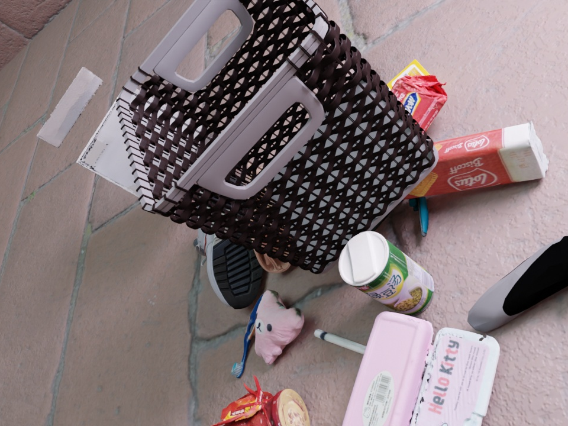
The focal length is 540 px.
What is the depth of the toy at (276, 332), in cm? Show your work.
Opposite edges: (295, 307), (258, 355)
Actual size ≈ 8.6 cm
Size in pixels = √((295 - 258)² + (355 - 307)²) = 61 px
Depth = focal length × actual size / size in pixels = 540 × 8.6 / 61 = 76.1 cm
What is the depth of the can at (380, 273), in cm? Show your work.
Opposite edges: (345, 246), (429, 302)
Actual size ≈ 12.3 cm
Size in pixels = √((429 - 345)² + (302 - 246)²) = 101 px
Depth = focal length × actual size / size in pixels = 540 × 12.3 / 101 = 65.8 cm
